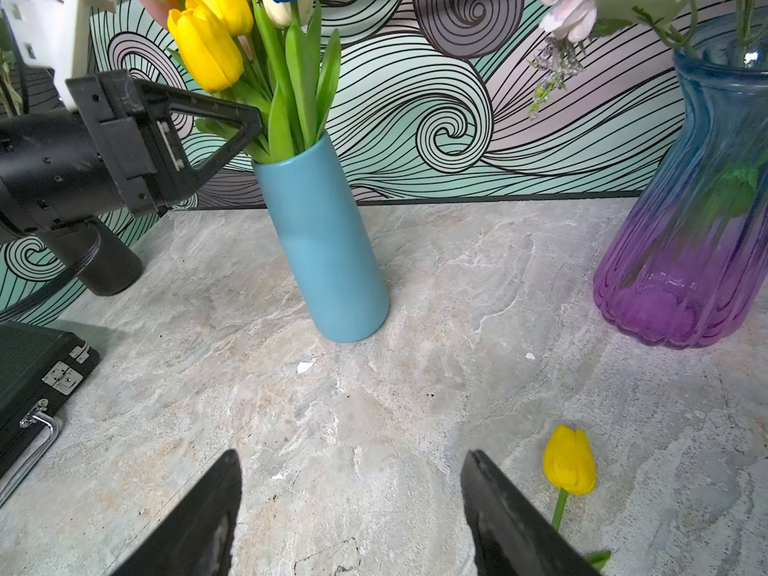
Question: How far is the yellow tulip bud at column 570, row 471 displaced sideways from the gripper fingers, in m? Digits only. Count left as positive.
Answer: -0.167

Question: If the end effector wanted to touch the blue vase at column 311, row 205, how should it shift along each of its own axes, in m? Digits only. Use signs: + is left and up and forward.
Answer: (0.033, 0.021, 0.215)

Question: Work out how far the yellow tulip bud at column 570, row 471 is from the camera's viewpoint. (Unit: m) Digits only.
Answer: 0.244

Question: From the camera's perspective on the wrist, up or down to point at the yellow tulip bud at column 570, row 471?
Answer: down

